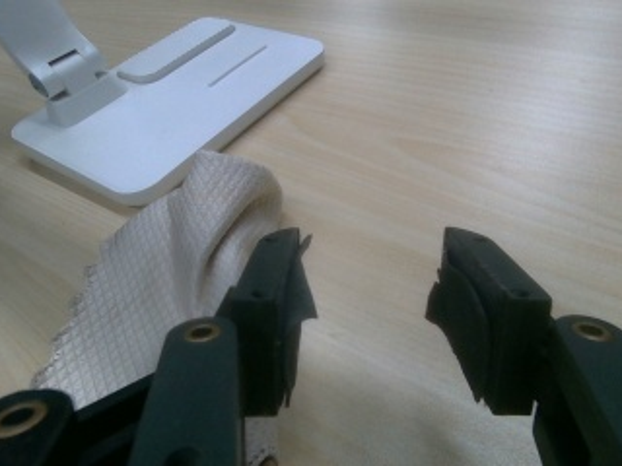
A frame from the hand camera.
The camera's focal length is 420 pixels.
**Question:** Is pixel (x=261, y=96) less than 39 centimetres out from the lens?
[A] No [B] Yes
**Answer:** [B]

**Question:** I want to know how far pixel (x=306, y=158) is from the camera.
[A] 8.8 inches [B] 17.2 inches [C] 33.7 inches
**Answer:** [A]

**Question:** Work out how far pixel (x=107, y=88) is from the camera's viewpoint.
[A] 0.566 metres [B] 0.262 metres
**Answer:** [B]

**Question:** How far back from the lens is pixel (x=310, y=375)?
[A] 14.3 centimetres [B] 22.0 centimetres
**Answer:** [A]

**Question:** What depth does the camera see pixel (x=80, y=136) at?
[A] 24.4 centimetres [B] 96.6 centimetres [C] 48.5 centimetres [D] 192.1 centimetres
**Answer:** [A]

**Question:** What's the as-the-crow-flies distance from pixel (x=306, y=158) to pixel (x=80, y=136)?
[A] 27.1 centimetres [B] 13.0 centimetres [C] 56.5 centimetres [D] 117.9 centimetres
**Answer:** [B]

